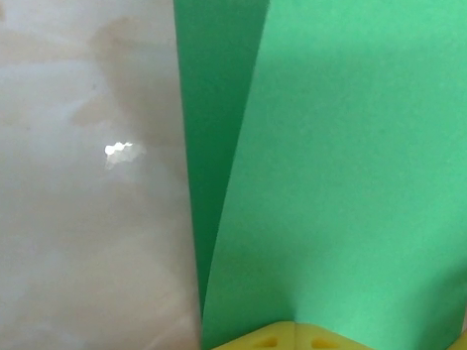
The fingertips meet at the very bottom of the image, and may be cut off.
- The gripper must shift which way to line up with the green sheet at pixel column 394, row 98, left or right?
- From what I can see, right.
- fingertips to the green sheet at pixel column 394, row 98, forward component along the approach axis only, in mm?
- About 15mm.
